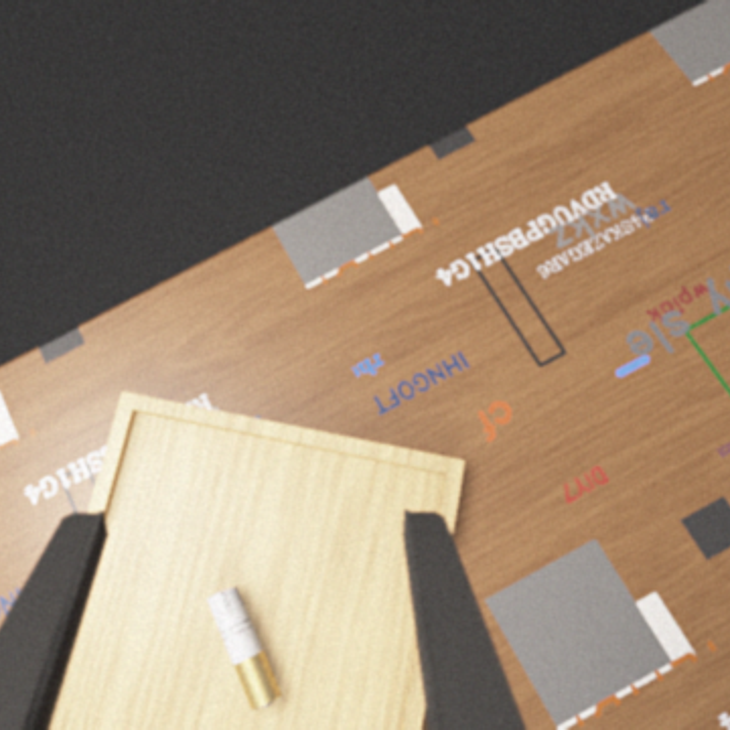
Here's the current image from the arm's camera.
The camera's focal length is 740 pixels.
In this wrist-cam shot, is the battery at (244, 647) right of the fingers? Answer yes or no.
=> no
What's the lateral misalignment of pixel (702, 708) relative to the jaws? I need it in mm. Number only. Positive means right.
=> 175
Looking at the image, how far left or right of the fingertips is pixel (485, 147)? I need it in mm. Number only. Count right as positive.
=> 101
Find: distance between gripper tips and the tray at (282, 558). I need it in mm. Number only.
=> 234
Looking down the gripper's axis, how far ahead of the tips is the battery at (244, 647)? I need it in mm. Number only.
=> 114
